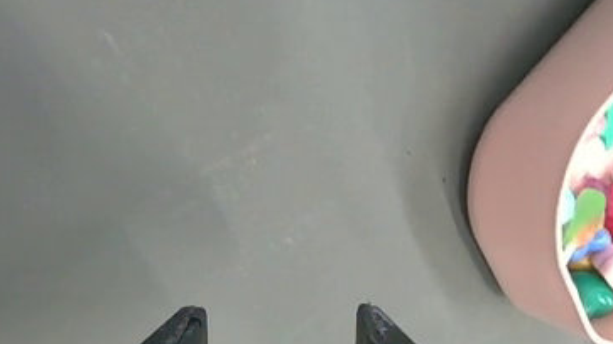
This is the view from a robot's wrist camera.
Along the tool axis, the pink tray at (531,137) sits beyond the tool tip by 3.1in.
Relative to the jaws, the side-to-side position of the pink tray is 3.1in right.
